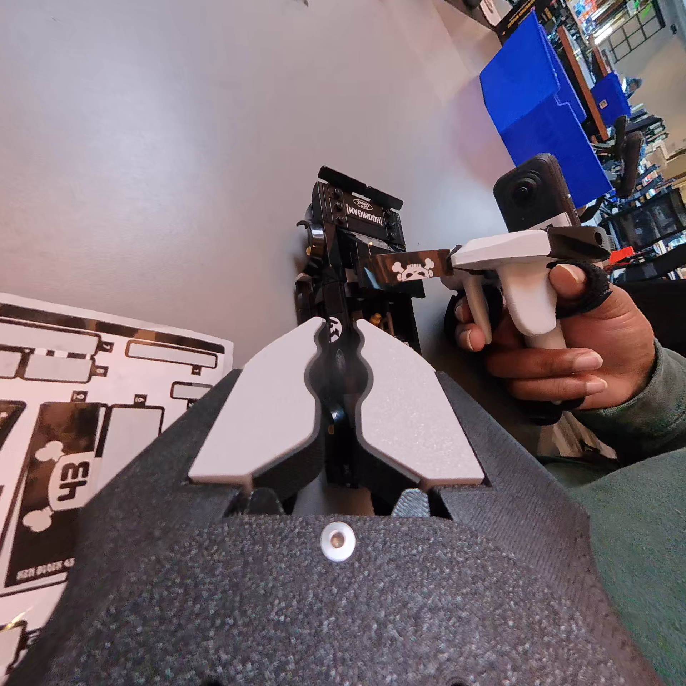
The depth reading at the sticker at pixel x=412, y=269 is 0.142 m.
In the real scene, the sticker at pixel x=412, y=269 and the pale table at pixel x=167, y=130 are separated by 0.138 m, point to point.
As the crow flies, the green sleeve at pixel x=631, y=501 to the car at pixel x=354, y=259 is 0.238 m.
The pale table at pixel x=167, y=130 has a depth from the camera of 0.141 m.
